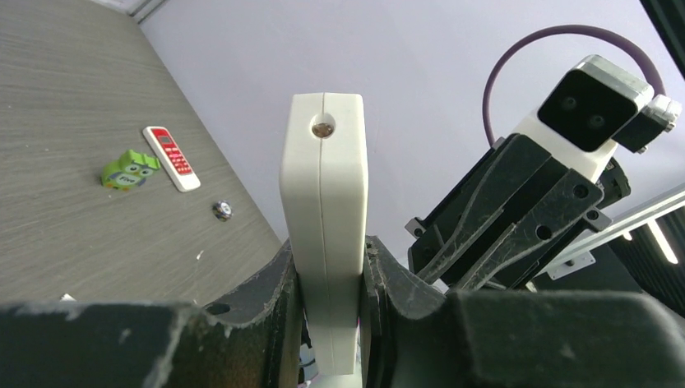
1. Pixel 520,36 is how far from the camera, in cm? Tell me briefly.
Approximately 75.2 cm.
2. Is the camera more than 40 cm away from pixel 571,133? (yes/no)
No.
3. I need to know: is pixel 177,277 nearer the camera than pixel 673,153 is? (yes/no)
Yes.
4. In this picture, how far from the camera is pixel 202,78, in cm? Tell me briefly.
About 86.8 cm.
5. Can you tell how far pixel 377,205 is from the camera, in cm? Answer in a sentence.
I'd estimate 86.0 cm.
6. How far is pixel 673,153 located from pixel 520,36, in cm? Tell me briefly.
About 40.9 cm, straight-line.
